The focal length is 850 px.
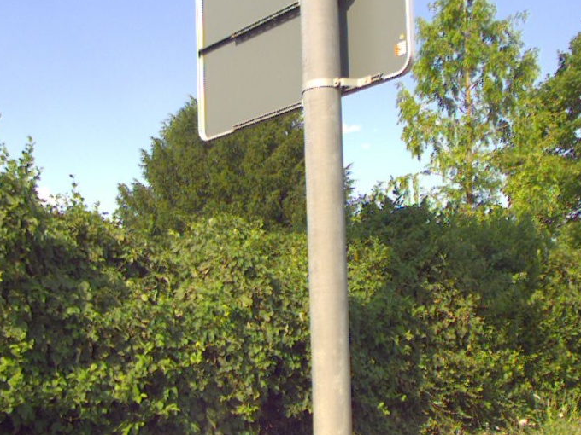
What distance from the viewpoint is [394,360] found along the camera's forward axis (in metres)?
7.82

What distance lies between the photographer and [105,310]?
5638mm

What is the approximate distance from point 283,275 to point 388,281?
3.69 ft

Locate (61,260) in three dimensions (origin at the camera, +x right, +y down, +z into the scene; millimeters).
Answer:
(-1669, 296, 6023)

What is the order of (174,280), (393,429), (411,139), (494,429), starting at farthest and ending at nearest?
(411,139), (494,429), (393,429), (174,280)

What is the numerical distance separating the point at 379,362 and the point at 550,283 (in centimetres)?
318

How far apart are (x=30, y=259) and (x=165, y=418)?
1446 mm

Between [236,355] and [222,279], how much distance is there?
2.17 ft

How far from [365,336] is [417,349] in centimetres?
70

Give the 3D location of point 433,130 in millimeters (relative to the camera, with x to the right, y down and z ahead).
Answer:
(2870, -1669, 18165)

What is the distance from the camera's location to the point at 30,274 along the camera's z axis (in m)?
5.72

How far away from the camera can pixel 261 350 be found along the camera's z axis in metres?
6.50

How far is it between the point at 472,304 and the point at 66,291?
14.5 ft

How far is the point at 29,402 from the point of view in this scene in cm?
496

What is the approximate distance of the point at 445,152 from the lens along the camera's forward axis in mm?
17352

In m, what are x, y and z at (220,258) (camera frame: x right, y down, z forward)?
(-0.55, 0.31, 6.60)

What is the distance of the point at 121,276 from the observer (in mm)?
6441

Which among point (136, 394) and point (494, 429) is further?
point (494, 429)

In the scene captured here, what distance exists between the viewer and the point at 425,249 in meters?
8.64

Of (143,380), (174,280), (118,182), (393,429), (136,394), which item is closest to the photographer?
(143,380)

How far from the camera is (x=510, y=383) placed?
359 inches

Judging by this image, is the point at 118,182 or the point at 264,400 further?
the point at 118,182

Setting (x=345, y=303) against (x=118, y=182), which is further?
(x=118, y=182)
